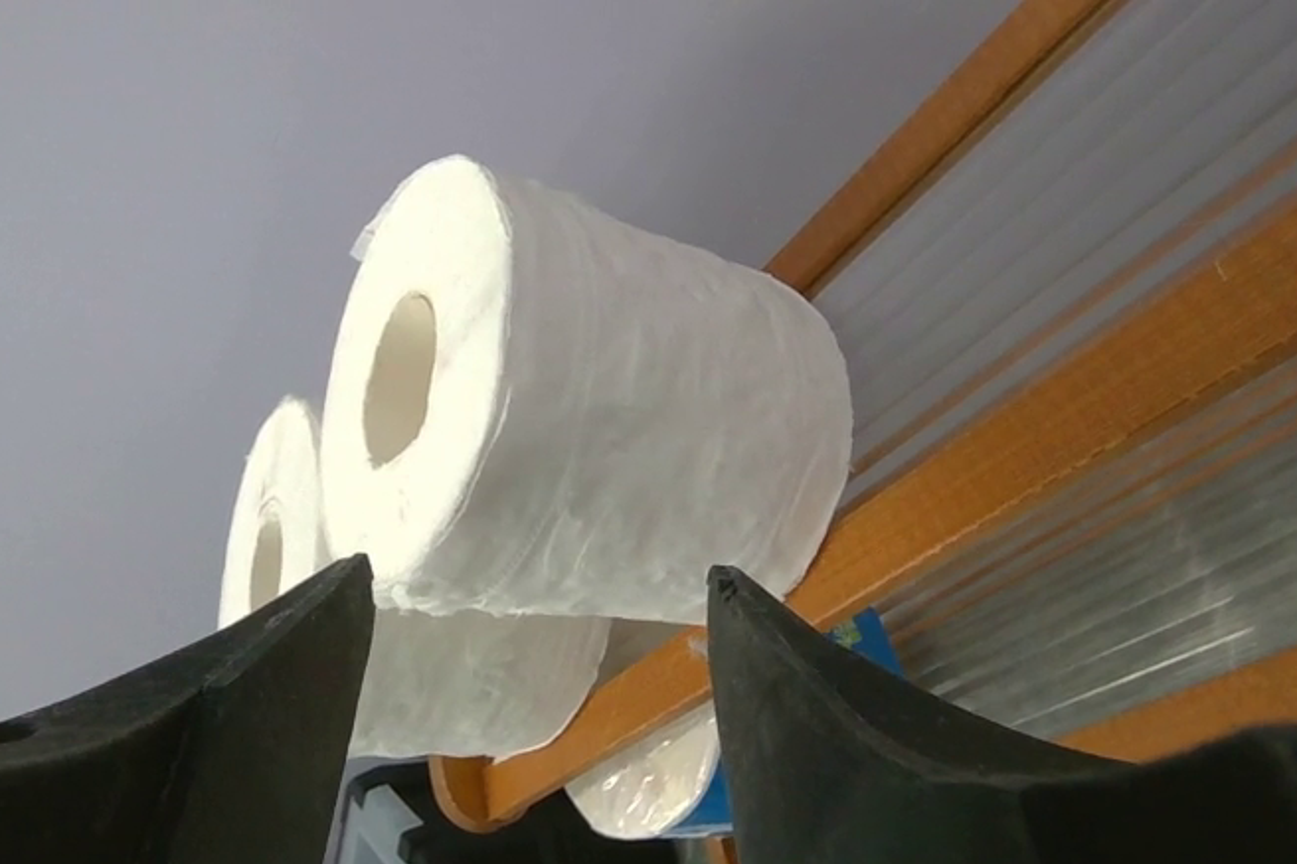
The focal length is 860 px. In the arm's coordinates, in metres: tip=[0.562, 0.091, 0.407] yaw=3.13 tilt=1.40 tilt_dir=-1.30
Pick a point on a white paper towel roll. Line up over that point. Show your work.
White paper towel roll: pixel (479, 681)
Going straight down, the gripper lands at: (1193, 677)
Gap right in the picture ≈ -0.116 m
Gap up in the picture ≈ -0.001 m
Picture right, in the arm's axes = (cos(yaw), sin(yaw)) = (cos(3.13), sin(3.13)) = (-1.000, 0.012)
Picture up, in the arm's axes = (-sin(yaw), cos(yaw)) = (-0.012, -1.000)
Move = gap right · picture right + gap up · picture up = -0.116 · (-1.000, 0.012) + (-0.001) · (-0.012, -1.000) = (0.116, 0.000) m
Goal = tip + move = (0.562, 0.091) + (0.116, 0.000) = (0.678, 0.091) m
Length of the move = √(0.116² + 0.000²) = 0.116 m
Lined up to begin with (within 0.02 m)? 0.116 ≥ 0.02, so no
